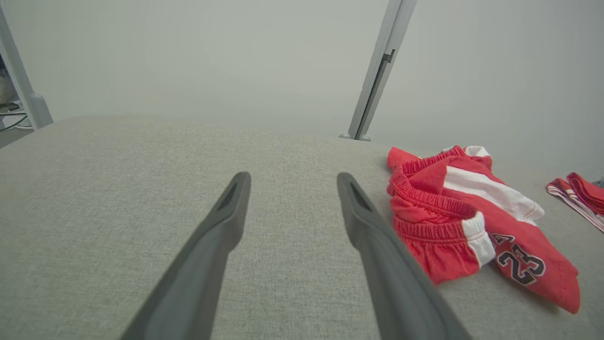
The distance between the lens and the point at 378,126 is 76.3 cm.
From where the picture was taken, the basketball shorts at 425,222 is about 20.9 cm away.
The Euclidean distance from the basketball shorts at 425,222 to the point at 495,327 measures 10.2 cm.
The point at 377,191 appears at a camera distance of 30.7 cm.
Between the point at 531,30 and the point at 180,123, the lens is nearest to the point at 180,123.
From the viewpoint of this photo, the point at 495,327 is 18.4 cm away.
